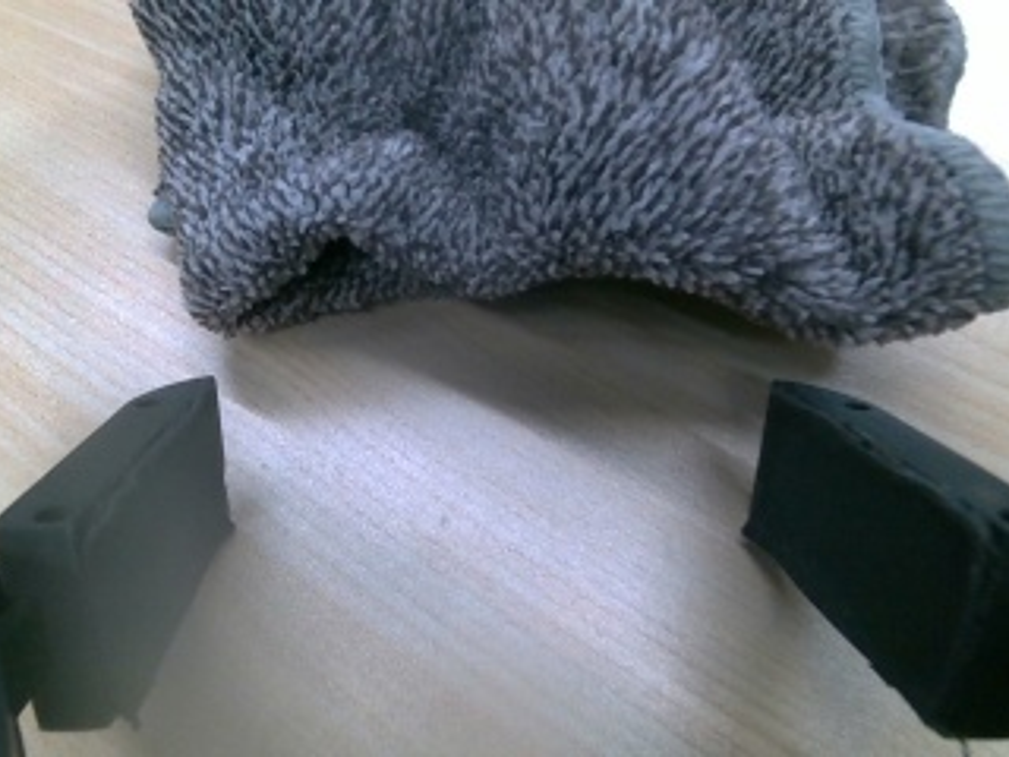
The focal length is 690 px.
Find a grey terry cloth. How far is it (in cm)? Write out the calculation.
Location: (427, 149)
Endpoints: (162, 171), (997, 171)
Size in the image = 997 - 162 = 835 px
Real size ~ 11.9 cm
Distance from the camera = focal length * real size / size in the image = 690 * 11.9 / 835 = 9.8 cm
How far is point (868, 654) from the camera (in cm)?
7.1
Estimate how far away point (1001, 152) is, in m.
0.140
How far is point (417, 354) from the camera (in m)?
0.118
